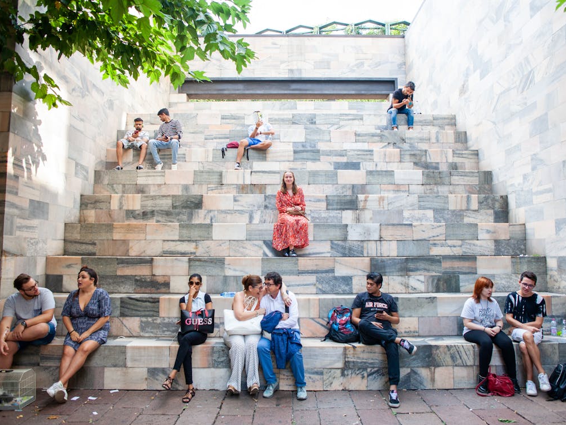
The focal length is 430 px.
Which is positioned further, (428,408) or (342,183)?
(342,183)

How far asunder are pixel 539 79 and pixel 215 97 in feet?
39.5

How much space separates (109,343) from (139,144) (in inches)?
202

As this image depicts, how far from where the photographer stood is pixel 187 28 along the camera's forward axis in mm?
4936

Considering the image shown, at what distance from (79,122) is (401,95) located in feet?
24.9

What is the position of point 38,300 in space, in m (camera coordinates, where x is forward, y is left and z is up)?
(5.62, 3.17, -1.14)

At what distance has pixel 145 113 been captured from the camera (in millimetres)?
12746

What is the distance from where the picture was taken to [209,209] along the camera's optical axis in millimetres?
7981

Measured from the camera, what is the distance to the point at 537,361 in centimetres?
527

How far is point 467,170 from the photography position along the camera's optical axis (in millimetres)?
9460

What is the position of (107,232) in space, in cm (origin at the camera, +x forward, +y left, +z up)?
(740, 302, -34)

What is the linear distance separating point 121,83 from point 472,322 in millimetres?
6318

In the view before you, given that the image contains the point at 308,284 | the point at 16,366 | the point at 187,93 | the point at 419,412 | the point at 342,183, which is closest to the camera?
the point at 419,412

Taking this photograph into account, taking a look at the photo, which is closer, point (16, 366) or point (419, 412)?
point (419, 412)

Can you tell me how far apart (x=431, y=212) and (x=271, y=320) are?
4.08 metres

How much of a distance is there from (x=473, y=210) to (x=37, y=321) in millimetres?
7304

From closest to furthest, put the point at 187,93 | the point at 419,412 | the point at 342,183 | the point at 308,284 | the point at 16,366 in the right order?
the point at 419,412
the point at 16,366
the point at 308,284
the point at 342,183
the point at 187,93

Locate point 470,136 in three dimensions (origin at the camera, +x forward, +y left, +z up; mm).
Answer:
(10133, -4478, 1822)

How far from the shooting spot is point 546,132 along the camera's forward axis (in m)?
6.98

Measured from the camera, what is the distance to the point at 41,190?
6865 millimetres

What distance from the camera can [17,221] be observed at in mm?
6276

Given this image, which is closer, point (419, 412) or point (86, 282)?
point (419, 412)

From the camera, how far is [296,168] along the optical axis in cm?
946
